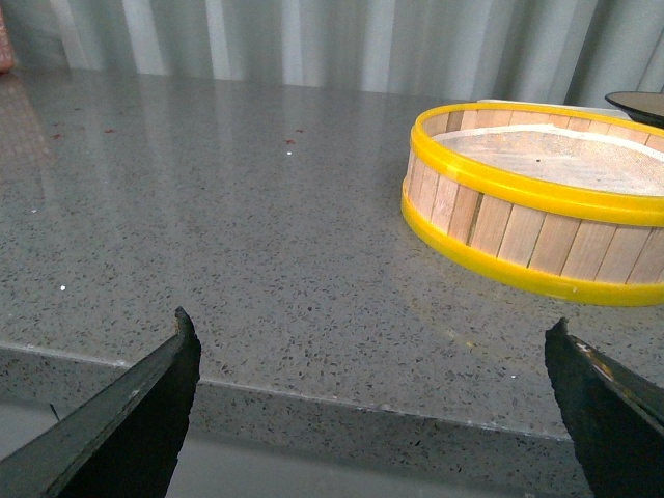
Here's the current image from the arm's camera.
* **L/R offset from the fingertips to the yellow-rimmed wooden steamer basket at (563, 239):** Right 5 inches.
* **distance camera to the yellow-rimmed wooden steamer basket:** 9 inches.
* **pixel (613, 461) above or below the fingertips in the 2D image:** Below.
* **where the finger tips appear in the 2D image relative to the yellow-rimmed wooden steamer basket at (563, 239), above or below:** Below.
